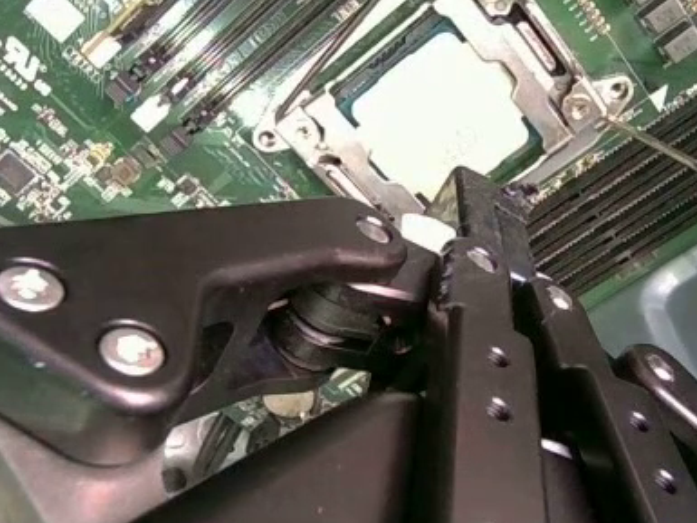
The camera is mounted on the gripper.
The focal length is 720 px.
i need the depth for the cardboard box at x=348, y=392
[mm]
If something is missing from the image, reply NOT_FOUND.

NOT_FOUND

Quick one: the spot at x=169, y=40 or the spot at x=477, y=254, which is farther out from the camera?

the spot at x=169, y=40

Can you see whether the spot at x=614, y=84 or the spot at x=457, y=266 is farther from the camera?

the spot at x=614, y=84

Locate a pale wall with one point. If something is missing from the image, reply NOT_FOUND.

NOT_FOUND

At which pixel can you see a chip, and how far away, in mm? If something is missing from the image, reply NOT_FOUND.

x=437, y=114, 211 mm

